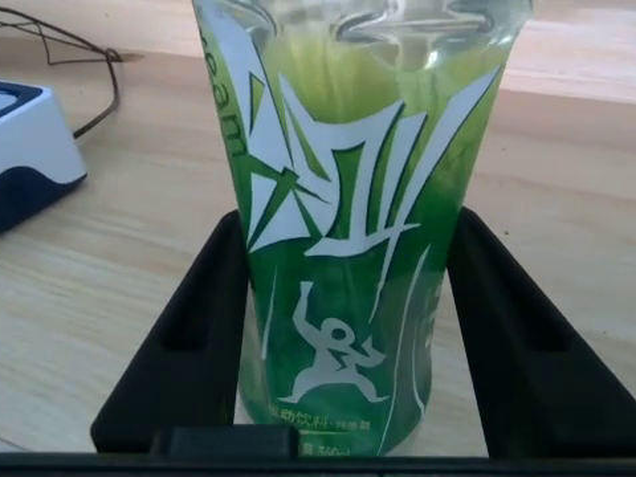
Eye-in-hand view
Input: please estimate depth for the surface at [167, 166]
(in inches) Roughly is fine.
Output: 14 inches.
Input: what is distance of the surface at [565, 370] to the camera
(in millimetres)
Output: 77 millimetres.
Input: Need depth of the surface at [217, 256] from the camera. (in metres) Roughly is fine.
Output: 0.10 metres.
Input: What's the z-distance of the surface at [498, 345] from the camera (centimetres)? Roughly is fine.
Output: 9 centimetres.
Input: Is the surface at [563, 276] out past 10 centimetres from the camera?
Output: Yes.
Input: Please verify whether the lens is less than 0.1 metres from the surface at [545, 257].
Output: No.
